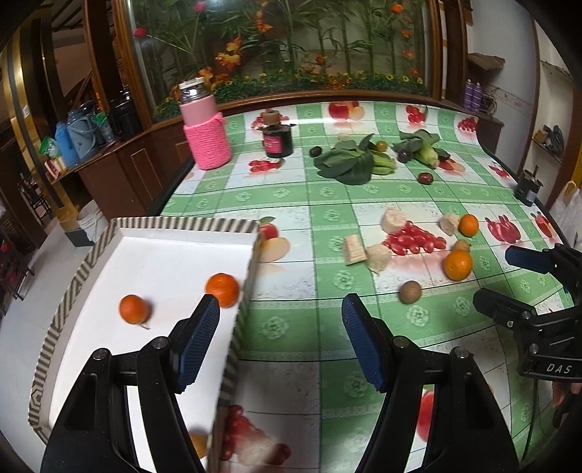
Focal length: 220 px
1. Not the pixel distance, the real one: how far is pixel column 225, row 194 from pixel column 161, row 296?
approx. 193 millimetres
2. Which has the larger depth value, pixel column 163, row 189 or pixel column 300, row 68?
pixel column 300, row 68
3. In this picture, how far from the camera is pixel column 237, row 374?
approx. 159 millimetres
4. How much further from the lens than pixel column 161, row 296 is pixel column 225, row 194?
approx. 135 millimetres
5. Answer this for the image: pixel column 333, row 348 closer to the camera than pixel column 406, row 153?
yes
